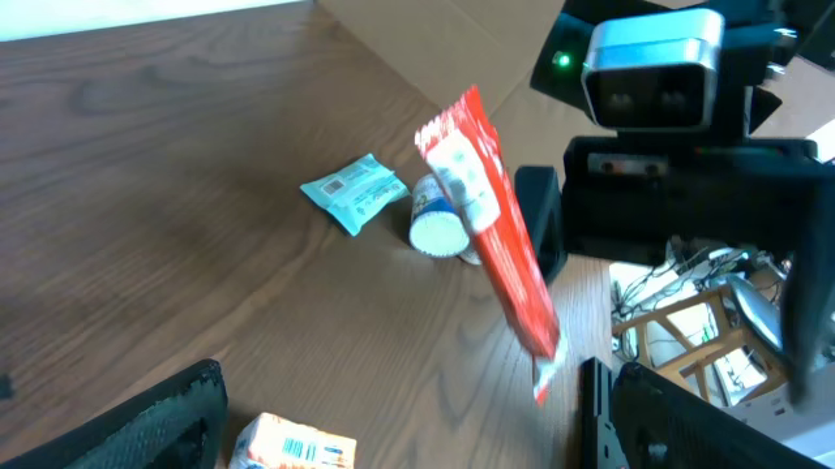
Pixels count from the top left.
**The gripper must shift which way to line up with the barcode at (334, 184), left or right? Format: JSON**
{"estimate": "left"}

**The gripper must shift which way to line up with the red packet at (457, 141), left or right? Format: JSON**
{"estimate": "right"}

**From the hand camera, give the red packet at (457, 141)'s vertical offset from the gripper centerline. Measure in cm. Format: JSON Positive means down.**
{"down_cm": -3.9}

